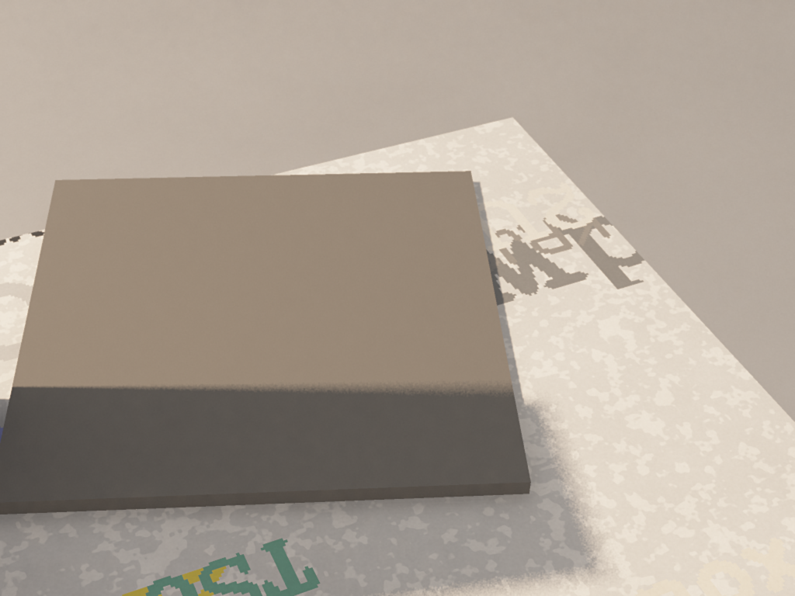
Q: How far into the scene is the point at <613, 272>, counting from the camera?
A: Approx. 324 mm
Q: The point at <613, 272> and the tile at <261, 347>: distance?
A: Approx. 90 mm
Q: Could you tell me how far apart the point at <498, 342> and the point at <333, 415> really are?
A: Approx. 43 mm
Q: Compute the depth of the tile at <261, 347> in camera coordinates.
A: Approx. 296 mm
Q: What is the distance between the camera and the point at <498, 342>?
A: Approx. 299 mm
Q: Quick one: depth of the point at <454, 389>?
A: Approx. 287 mm
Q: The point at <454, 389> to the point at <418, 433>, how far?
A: Approx. 16 mm
